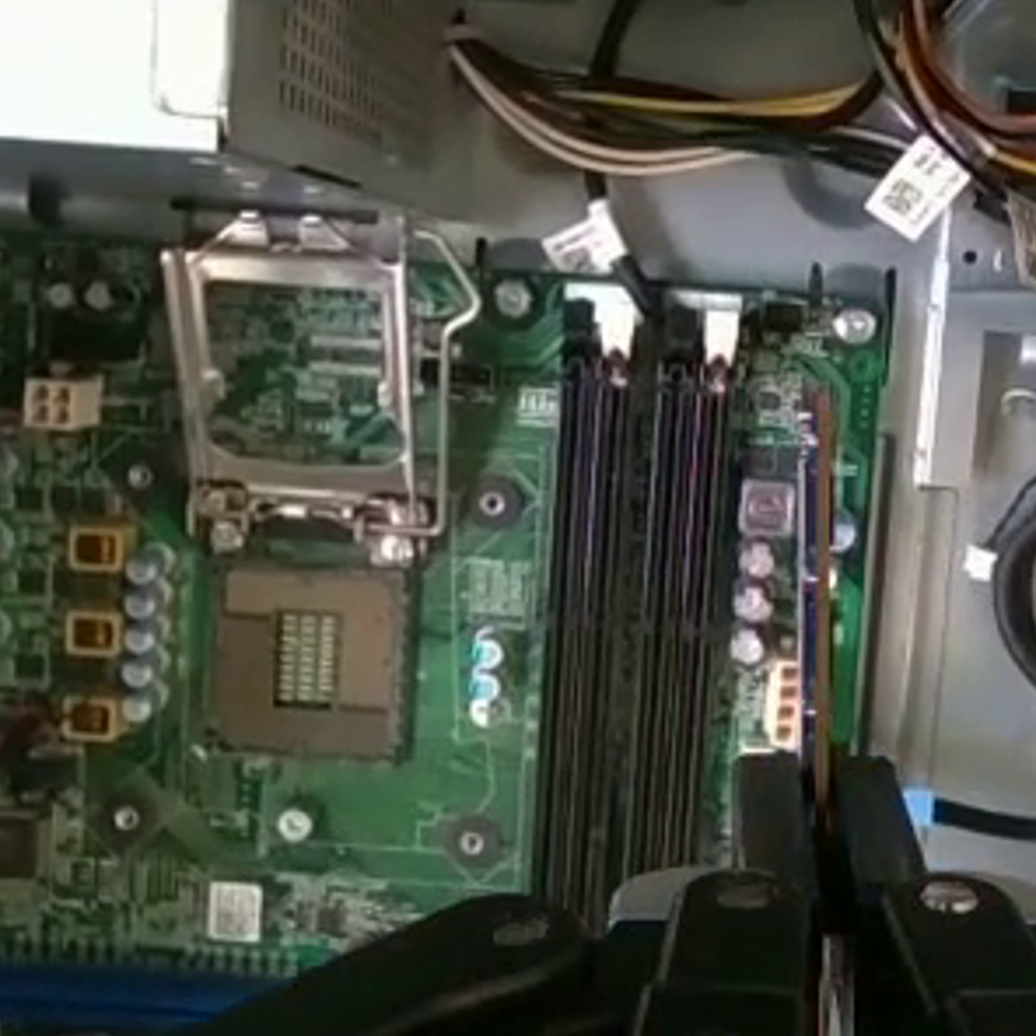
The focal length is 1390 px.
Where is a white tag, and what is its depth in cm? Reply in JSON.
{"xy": [922, 180], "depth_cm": 26.7}
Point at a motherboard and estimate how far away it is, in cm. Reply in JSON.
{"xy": [208, 614], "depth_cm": 29.6}
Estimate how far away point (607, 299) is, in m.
0.29
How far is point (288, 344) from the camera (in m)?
0.29
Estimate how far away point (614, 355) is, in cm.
27.9
